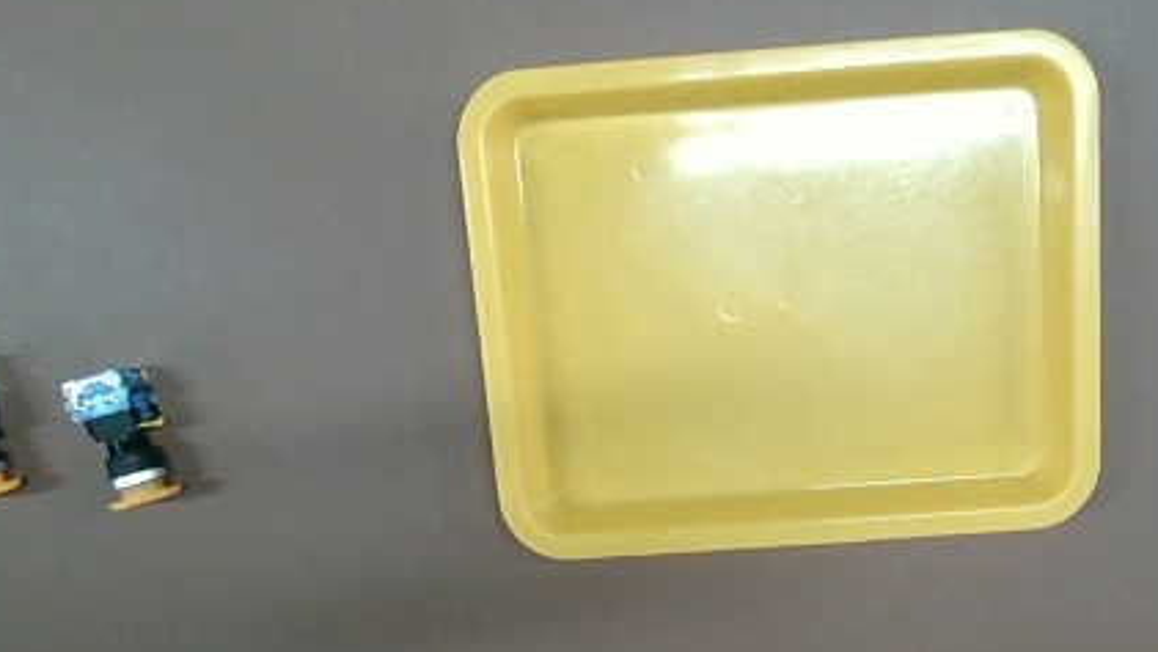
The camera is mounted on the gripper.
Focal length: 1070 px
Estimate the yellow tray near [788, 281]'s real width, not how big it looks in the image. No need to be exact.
roughly 33 centimeters
